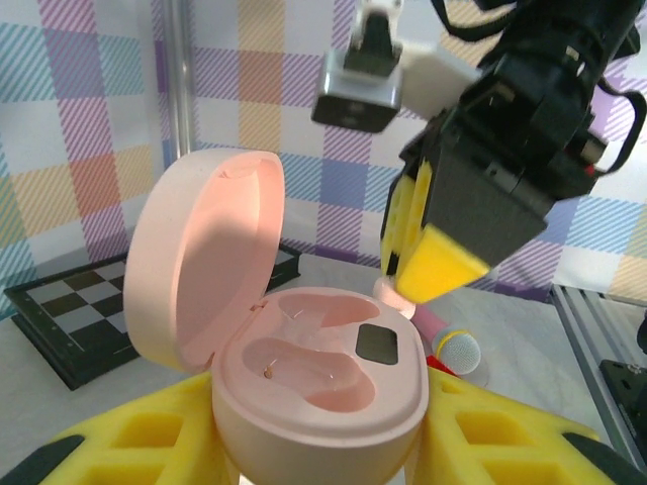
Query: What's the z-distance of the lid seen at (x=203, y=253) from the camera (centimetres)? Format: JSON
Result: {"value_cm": 8.1}
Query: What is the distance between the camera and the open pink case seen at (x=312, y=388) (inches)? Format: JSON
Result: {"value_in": 2.7}
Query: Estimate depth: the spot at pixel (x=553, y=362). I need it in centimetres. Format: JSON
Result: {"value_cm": 50.3}
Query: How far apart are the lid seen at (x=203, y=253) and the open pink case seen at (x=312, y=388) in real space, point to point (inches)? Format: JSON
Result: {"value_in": 1.4}
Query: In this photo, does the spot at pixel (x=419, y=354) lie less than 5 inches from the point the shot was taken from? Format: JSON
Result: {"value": true}
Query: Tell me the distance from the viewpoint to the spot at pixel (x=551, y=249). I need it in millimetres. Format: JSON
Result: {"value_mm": 680}
